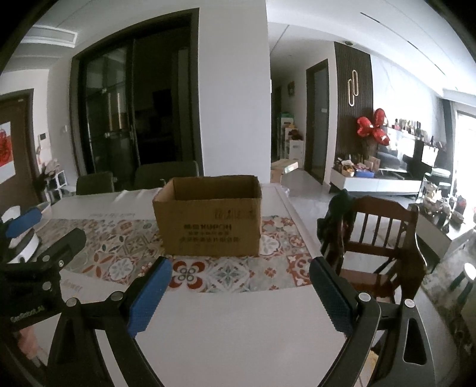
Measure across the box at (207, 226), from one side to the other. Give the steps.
Actual size ≈ 20.6 cm
Opposite edges: (206, 176), (208, 256)
Size in pixels = √((208 − 206)² + (256 − 176)²) = 80 px
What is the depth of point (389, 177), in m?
2.098
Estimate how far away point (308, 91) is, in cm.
285.2
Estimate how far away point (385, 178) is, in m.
2.055
